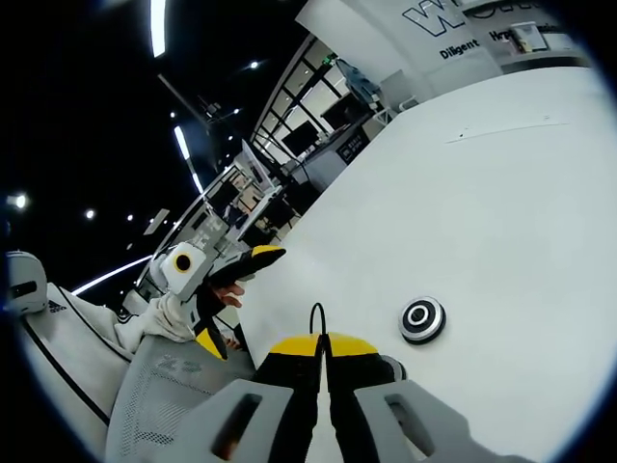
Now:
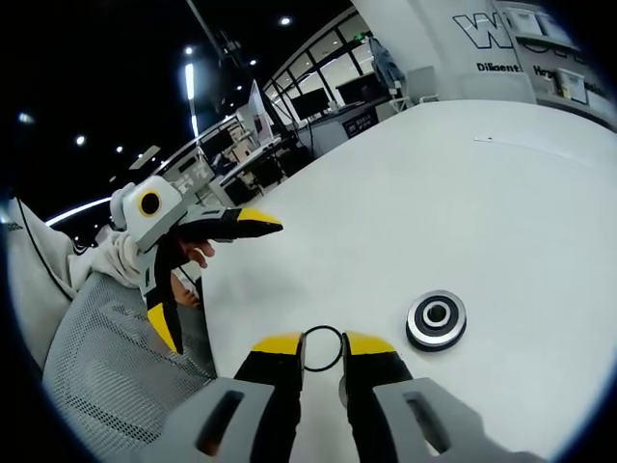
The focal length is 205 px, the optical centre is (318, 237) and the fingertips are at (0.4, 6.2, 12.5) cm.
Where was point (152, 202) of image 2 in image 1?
[184, 261]
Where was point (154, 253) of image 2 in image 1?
[194, 300]
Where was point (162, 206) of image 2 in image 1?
[193, 264]
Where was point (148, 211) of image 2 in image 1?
[183, 269]
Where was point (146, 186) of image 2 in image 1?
[176, 250]
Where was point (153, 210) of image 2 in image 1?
[186, 267]
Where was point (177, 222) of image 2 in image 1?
[207, 274]
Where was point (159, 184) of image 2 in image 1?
[186, 247]
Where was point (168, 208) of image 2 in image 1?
[197, 264]
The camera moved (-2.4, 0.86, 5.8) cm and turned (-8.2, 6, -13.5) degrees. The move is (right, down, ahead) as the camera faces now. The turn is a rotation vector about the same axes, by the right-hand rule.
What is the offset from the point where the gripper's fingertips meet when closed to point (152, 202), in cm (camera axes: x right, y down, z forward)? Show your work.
Same point in image 1: (184, 261)
Lens distortion: too large to triangulate
Estimated depth: about 16.2 cm
Right of the camera: about -17.5 cm
Down from the camera: about -3.8 cm
Offset = (right, down, depth) - fingertips = (-17.5, -3.8, 16.2) - (0.4, 6.2, 12.5) = (-17.9, -10.0, 3.7) cm
Between the fingers? no
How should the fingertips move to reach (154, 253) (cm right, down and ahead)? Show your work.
Same point in image 1: (194, 300)
Lens distortion: too large to triangulate
Estimated depth: about 16.7 cm
Right of the camera: about -17.5 cm
Down from the camera: about 1.7 cm
Offset = (right, down, depth) - fingertips = (-17.5, 1.7, 16.7) - (0.4, 6.2, 12.5) = (-17.9, -4.5, 4.2) cm
Between the fingers? no
